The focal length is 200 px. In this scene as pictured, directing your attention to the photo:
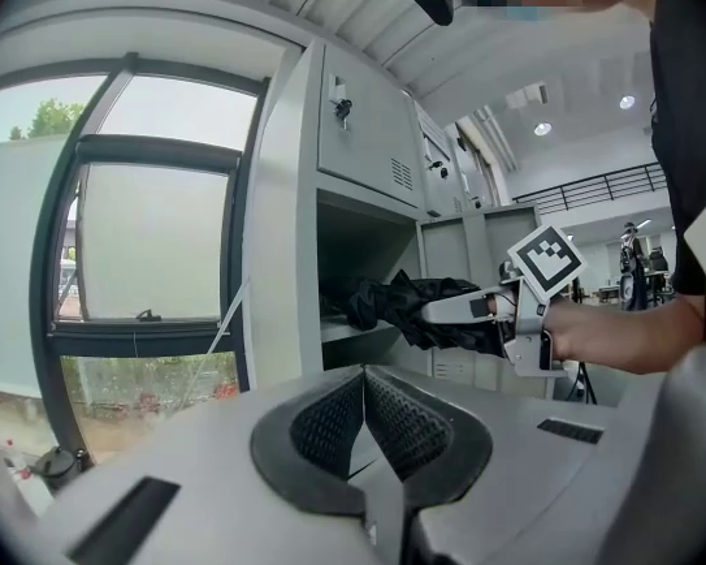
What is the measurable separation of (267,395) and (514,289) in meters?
0.228

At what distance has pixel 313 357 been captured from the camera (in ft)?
0.806

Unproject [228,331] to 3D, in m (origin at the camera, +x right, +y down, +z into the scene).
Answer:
(-0.516, 0.204, 0.731)

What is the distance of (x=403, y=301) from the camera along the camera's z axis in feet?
0.873

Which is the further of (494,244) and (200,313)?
(200,313)

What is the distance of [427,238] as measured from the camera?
1.367 feet

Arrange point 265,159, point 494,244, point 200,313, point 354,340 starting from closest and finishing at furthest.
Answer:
point 494,244 < point 265,159 < point 354,340 < point 200,313

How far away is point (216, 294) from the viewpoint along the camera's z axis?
77.0 cm

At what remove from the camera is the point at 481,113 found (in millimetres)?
2549

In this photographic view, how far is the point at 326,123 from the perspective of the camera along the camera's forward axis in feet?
0.925

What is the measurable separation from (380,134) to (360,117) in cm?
5.7

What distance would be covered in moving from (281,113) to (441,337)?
1.948ft

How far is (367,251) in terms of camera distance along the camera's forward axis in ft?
1.864

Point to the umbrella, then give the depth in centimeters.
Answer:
(394,303), 28.1 centimeters

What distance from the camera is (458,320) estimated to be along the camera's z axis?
0.665 ft

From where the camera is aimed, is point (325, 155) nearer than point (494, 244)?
Yes

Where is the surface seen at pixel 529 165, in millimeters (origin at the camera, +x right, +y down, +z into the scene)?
(4088, -2685, 3153)

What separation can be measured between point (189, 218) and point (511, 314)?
1.085 metres
